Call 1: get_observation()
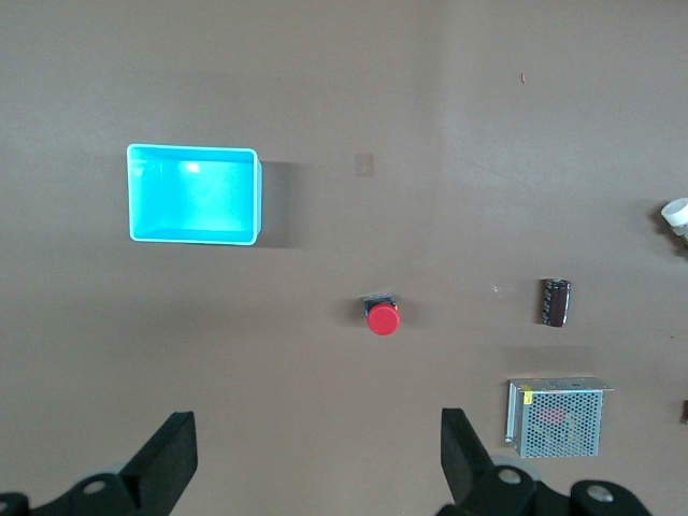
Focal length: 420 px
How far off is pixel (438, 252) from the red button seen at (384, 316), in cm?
12.8
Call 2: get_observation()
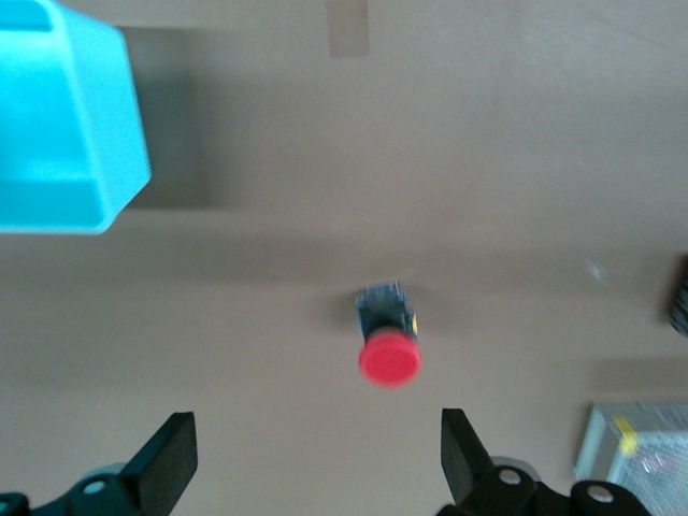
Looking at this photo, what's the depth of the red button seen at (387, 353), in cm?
24.9
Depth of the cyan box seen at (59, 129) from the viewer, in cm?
26.4
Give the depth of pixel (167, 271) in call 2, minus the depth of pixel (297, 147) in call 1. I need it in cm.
-22.3
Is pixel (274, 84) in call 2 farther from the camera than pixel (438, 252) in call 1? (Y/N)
N
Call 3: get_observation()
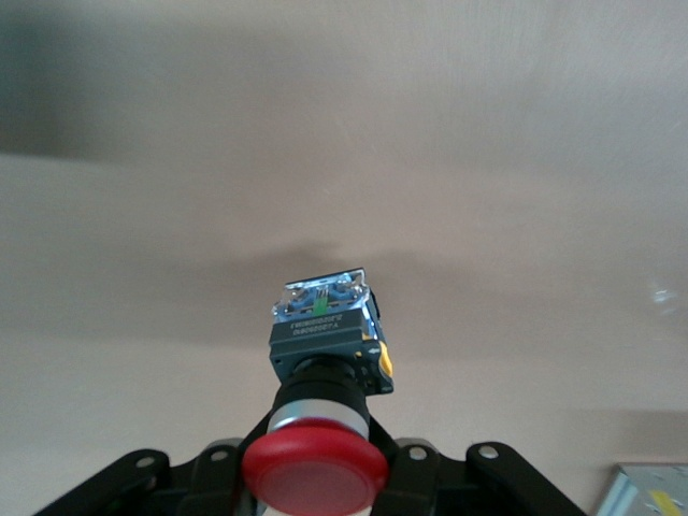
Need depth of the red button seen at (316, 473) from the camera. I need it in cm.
10.0
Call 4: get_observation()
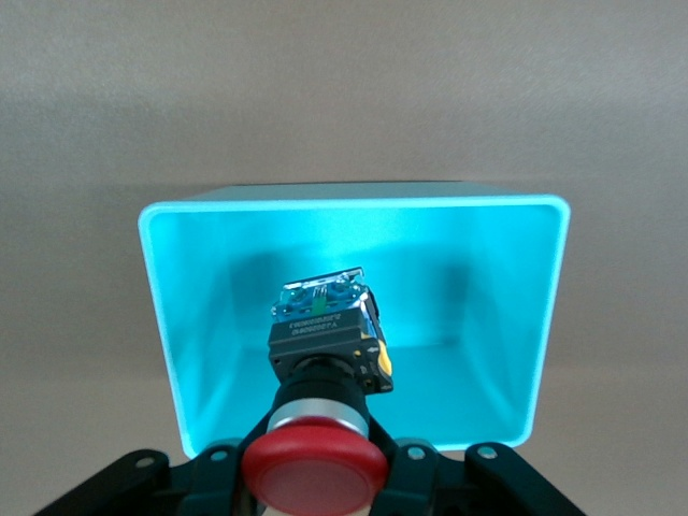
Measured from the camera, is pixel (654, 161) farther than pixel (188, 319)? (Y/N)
Y
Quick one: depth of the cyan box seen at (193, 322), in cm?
17.0
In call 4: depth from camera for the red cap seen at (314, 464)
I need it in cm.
9.9
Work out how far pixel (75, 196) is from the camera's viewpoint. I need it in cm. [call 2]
25.8
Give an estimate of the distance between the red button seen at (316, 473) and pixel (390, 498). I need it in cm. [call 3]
2.0
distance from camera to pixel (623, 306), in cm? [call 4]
23.5
